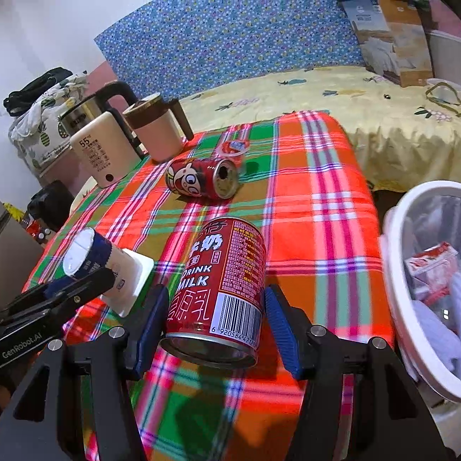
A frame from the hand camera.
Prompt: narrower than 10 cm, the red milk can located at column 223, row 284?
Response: Yes.

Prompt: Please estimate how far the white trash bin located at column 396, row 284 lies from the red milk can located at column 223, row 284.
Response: 132 mm.

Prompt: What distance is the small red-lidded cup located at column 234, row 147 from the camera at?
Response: 269 mm.

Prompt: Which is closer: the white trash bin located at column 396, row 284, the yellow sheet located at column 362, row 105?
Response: The white trash bin.

